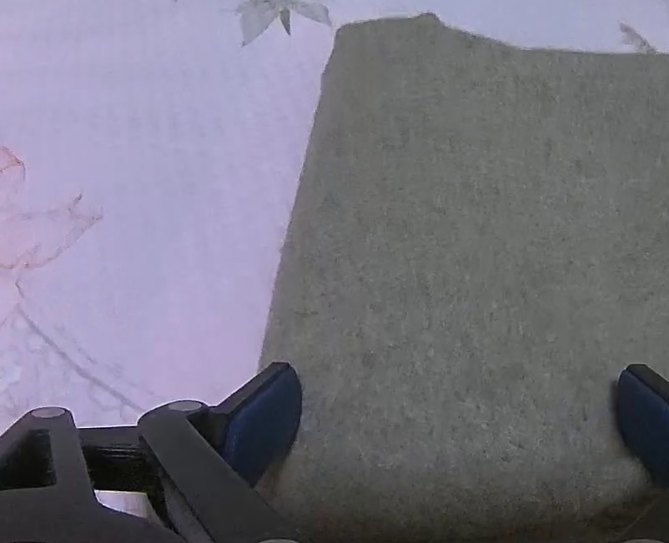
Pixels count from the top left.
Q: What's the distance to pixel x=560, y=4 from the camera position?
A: 37.4 centimetres
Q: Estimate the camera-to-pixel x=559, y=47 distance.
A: 33.6 centimetres
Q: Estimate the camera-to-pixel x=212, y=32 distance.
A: 31.8 centimetres
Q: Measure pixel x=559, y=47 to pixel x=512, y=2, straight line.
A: 5.6 centimetres
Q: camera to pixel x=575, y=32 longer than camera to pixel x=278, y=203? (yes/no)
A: yes
